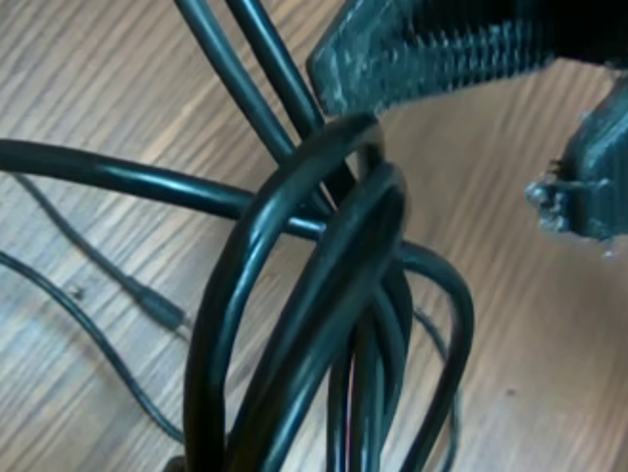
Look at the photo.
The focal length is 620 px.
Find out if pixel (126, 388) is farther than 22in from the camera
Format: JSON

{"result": false}

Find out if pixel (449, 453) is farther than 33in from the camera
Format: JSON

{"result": false}

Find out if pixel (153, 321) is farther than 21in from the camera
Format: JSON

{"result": false}

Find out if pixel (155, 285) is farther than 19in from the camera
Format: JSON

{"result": false}

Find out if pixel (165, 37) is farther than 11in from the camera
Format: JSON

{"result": true}

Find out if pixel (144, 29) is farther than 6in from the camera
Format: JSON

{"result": true}

